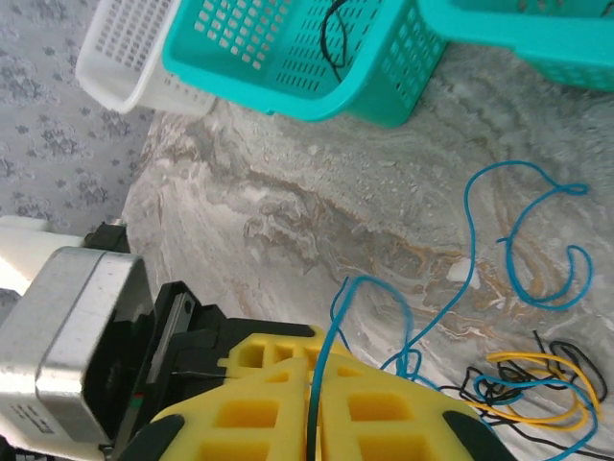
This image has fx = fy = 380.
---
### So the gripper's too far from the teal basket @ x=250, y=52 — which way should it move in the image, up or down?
up

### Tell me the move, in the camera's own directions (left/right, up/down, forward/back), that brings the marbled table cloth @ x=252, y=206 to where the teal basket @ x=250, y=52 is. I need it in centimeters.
0.4 to the left, then 16.5 up, then 0.8 forward

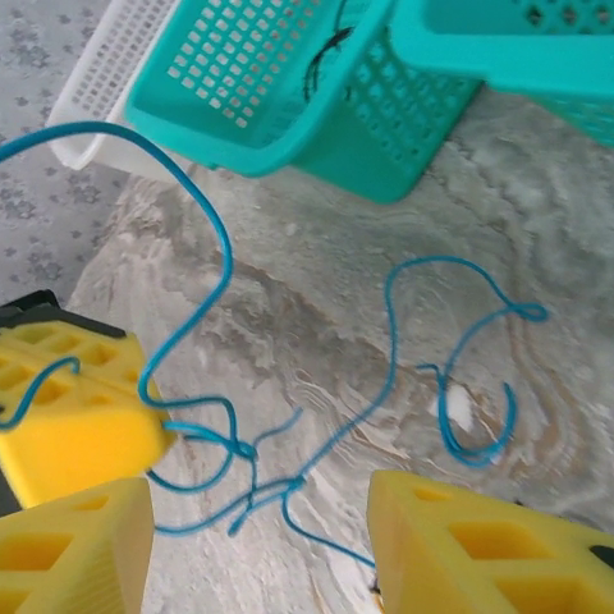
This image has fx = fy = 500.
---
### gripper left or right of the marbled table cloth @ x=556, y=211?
left

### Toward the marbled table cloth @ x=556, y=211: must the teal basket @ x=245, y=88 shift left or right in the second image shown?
right

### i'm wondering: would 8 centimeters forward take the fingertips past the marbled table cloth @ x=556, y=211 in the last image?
No

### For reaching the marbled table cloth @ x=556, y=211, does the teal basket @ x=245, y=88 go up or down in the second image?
down

